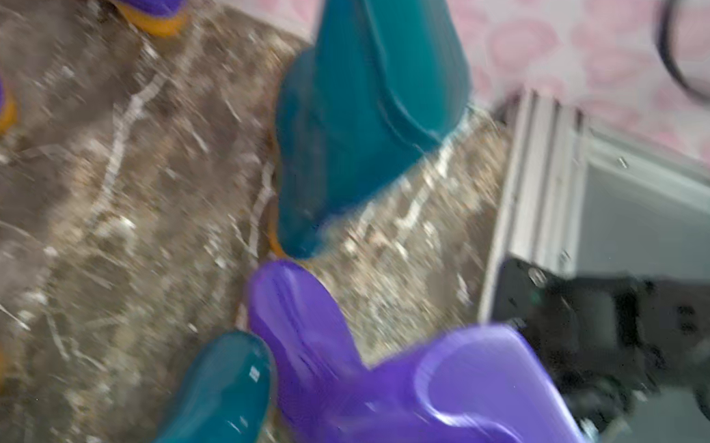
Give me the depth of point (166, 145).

46.7 centimetres, roughly.

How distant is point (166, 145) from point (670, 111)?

Roughly 58.4 centimetres in a straight line.

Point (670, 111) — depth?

Close to 63.6 centimetres.

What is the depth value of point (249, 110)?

51.6 centimetres from the camera.

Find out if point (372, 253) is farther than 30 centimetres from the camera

Yes

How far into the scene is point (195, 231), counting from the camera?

It's roughly 44.3 centimetres from the lens.

